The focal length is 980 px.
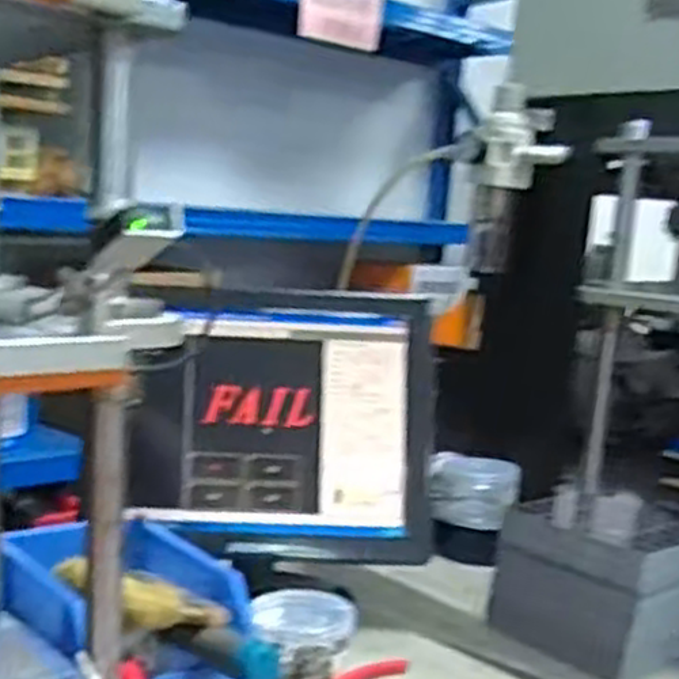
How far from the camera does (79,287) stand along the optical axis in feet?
1.548

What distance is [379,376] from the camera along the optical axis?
1004 millimetres

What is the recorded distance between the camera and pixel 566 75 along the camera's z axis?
125.9 cm

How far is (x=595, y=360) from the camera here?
1.232 m

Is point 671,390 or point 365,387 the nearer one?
point 365,387

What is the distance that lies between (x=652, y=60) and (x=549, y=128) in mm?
143

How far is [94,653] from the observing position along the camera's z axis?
0.587 m

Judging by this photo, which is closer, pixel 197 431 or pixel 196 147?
pixel 197 431

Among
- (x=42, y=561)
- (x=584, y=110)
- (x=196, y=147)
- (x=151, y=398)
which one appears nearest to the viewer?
(x=42, y=561)

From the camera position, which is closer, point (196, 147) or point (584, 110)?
point (584, 110)

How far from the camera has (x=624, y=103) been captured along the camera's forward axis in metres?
1.236

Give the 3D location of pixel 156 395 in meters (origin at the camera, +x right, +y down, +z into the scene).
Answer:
(-0.181, 0.056, 0.956)

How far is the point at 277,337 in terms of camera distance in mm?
981

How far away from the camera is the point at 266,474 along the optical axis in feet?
3.196

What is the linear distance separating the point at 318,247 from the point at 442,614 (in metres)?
0.588

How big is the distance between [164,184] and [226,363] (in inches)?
74.99

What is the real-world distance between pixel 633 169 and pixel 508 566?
19.16 inches

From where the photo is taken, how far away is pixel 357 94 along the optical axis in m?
2.699

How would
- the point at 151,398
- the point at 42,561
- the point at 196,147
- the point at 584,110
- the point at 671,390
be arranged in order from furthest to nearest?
the point at 196,147
the point at 671,390
the point at 584,110
the point at 151,398
the point at 42,561

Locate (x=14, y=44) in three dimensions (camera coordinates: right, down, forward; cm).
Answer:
(-22.2, -20.0, 67.4)

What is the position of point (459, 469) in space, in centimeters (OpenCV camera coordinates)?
(15.5, 16.9, 127.0)

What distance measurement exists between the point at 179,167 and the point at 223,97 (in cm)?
22.7

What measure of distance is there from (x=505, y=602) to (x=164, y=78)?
6.498ft
